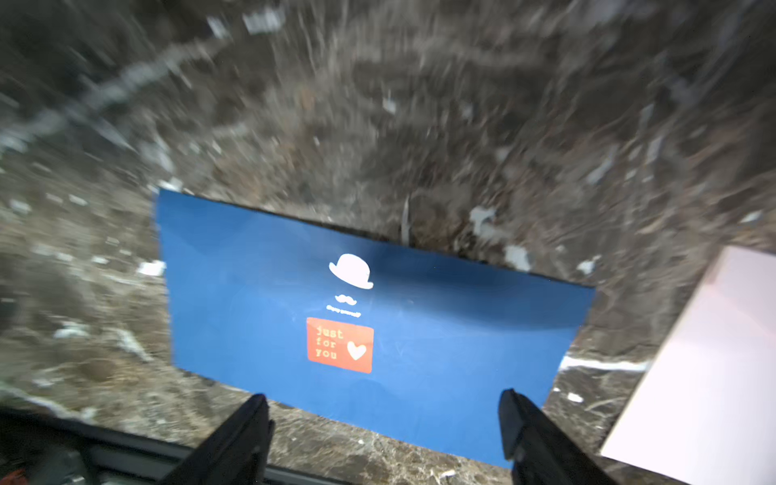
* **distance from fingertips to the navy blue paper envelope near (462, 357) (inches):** 2.4
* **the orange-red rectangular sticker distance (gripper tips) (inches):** 2.4
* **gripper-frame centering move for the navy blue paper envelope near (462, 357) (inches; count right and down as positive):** [1.6, 0.9]
